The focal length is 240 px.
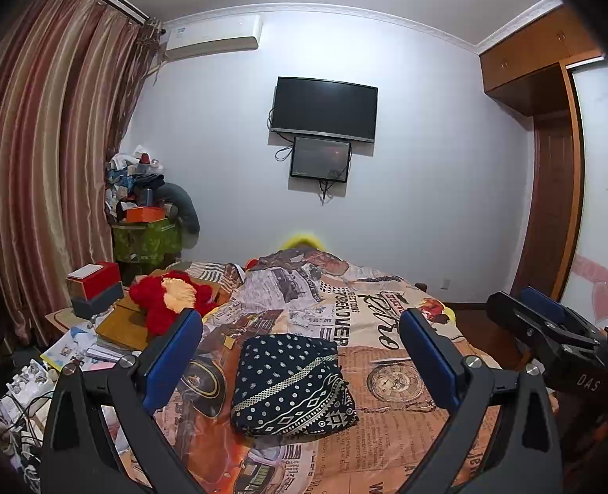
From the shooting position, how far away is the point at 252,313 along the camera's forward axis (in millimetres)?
699

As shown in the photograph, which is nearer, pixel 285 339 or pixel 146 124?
pixel 285 339

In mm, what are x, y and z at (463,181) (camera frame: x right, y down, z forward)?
(1319, -533, 1625)

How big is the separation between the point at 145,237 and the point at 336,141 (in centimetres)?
145.0

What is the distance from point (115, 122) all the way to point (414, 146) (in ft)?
7.894

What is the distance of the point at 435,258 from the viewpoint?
5.945 feet

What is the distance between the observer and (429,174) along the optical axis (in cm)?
163.3

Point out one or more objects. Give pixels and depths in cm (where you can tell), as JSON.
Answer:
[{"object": "wardrobe", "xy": [552, 147]}, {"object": "curtains", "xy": [43, 185]}, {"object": "cluttered green box", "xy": [146, 241], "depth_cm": 137.5}, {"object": "red plush toy", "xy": [165, 300], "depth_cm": 62.8}]

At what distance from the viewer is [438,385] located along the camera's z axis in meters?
0.072

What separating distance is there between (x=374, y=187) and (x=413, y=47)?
1.327 meters

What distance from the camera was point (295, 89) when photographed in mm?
1451

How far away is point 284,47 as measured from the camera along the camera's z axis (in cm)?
140.3

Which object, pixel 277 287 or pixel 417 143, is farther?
pixel 417 143

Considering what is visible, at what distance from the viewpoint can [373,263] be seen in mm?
1844

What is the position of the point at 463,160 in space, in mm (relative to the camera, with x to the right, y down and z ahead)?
(1316, -702, 1578)

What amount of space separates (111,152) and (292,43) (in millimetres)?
1703

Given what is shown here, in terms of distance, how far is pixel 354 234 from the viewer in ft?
5.863

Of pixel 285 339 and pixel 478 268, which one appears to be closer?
pixel 285 339
